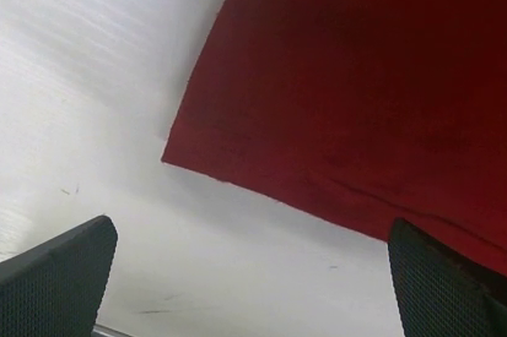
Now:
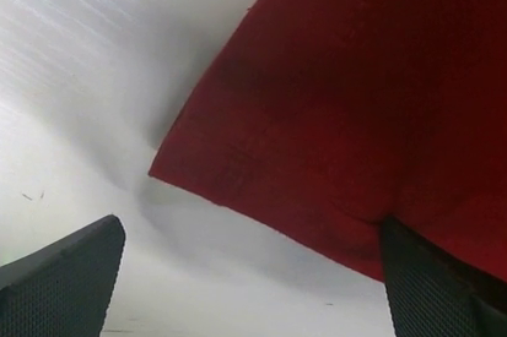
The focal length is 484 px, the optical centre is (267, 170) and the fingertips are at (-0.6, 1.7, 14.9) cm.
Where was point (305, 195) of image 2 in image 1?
[294, 164]
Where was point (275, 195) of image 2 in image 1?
[269, 167]
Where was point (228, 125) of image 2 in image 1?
[218, 109]
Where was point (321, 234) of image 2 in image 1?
[316, 198]
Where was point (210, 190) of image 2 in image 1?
[214, 168]
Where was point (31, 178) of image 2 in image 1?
[67, 174]
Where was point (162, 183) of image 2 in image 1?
[174, 165]
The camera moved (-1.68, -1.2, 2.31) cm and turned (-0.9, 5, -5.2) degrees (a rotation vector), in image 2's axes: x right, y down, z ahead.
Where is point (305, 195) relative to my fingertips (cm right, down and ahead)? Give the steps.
In image 1: (294, 164)
Lens distortion: small
Corrected for the turn = (294, 164) rotated by (0.9, -5, 5.2) degrees = (253, 157)
Disparity in x = 253 - 305 = -52 px
Pixels from centre = 253 - 267 = -14 px
Depth = (focal length * move right - pixels from centre * move ahead) / disparity = (484 * (-1.68) - (-14) * 2.31) / (-52) = (-813.12 - (-32.34)) / (-52) = -780.78 / (-52) = 15.0 cm
Right of the camera = (x - centre x) * depth / focal length = (305 - 267) * 15.0 / 484 = 1.2 cm
Down from the camera = (y - centre y) * depth / focal length = (195 - 170) * 15.0 / 484 = 0.8 cm
Offset = (right, down, depth) - fingertips = (1.2, 0.8, 15.0) - (-0.6, 1.7, 14.9) = (1.8, -0.9, 0.1) cm
Would closing now pinch that exact spot? maybe
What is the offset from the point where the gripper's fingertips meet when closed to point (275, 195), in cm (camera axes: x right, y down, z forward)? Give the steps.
In image 1: (269, 167)
Lens distortion: small
Corrected for the turn = (269, 167) rotated by (0.9, -5, 5.2) degrees = (227, 158)
Disparity in x = 227 - 275 = -48 px
Pixels from centre = 227 - 267 = -40 px
Depth = (focal length * move right - pixels from centre * move ahead) / disparity = (484 * (-1.68) - (-40) * 2.31) / (-48) = (-813.12 - (-92.4)) / (-48) = -720.72 / (-48) = 15.0 cm
Right of the camera = (x - centre x) * depth / focal length = (275 - 267) * 15.0 / 484 = 0.2 cm
Down from the camera = (y - centre y) * depth / focal length = (195 - 170) * 15.0 / 484 = 0.8 cm
Offset = (right, down, depth) - fingertips = (0.2, 0.8, 15.0) - (-0.6, 1.7, 14.9) = (0.8, -0.9, 0.1) cm
Would closing now pinch that exact spot? maybe
